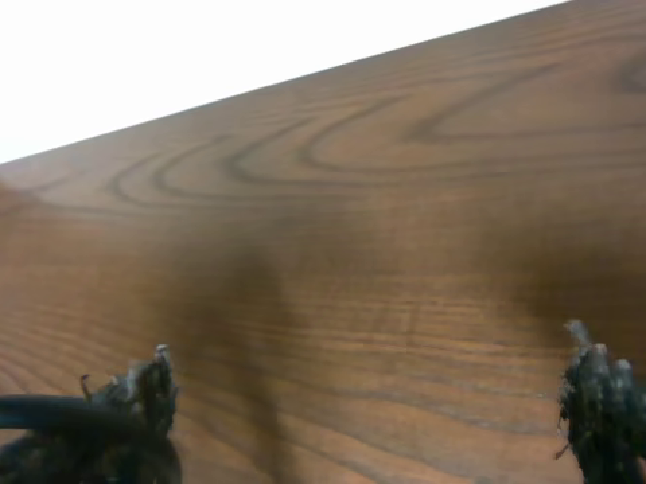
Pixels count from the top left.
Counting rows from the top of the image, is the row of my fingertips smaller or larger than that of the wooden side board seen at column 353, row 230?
The row number is larger for the fingertips.
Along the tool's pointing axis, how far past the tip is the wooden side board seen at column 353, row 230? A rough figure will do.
The forward offset of the wooden side board seen at column 353, row 230 from the gripper's fingertips along the gripper's pointing direction is 22 centimeters.
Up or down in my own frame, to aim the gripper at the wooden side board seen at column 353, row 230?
For pointing at the wooden side board seen at column 353, row 230, the required vertical shift in the end effector's frame is down.
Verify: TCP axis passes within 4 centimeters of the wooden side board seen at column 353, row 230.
no
